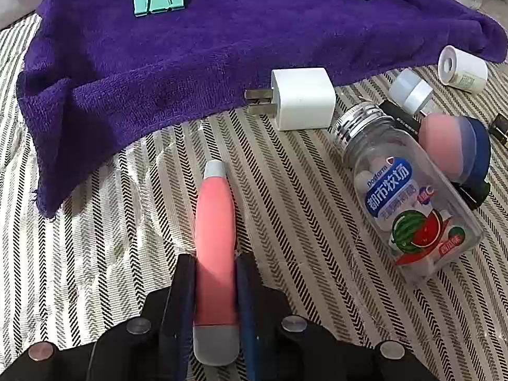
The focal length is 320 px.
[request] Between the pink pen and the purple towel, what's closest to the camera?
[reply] the pink pen
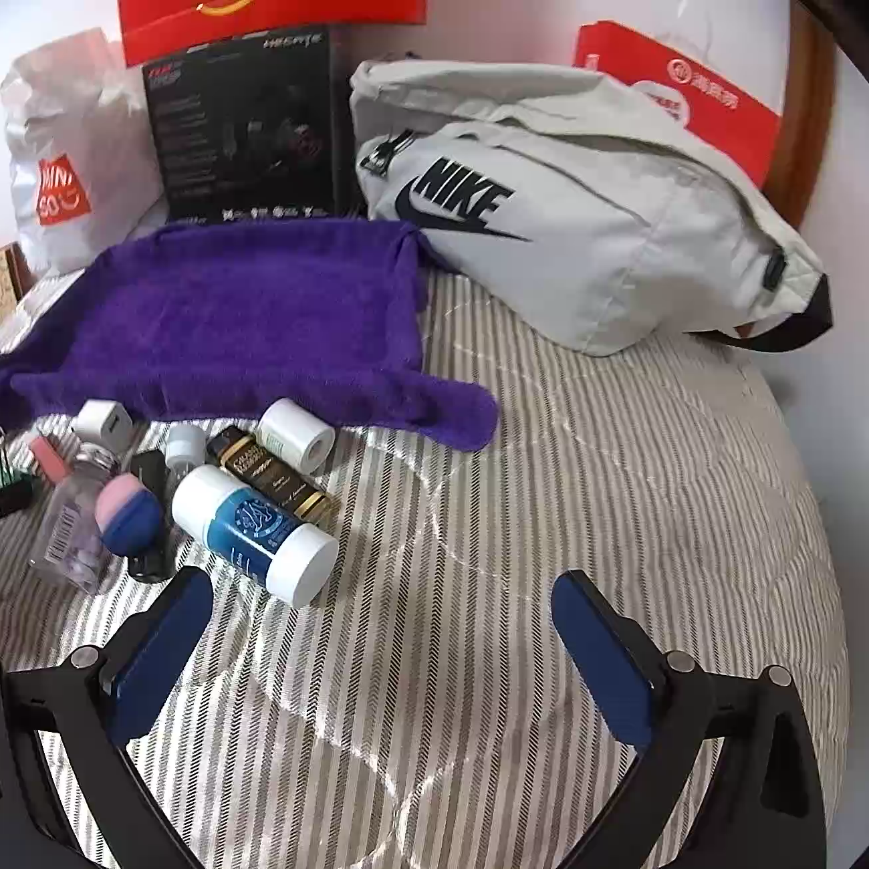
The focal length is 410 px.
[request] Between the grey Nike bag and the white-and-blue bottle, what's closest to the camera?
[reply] the white-and-blue bottle
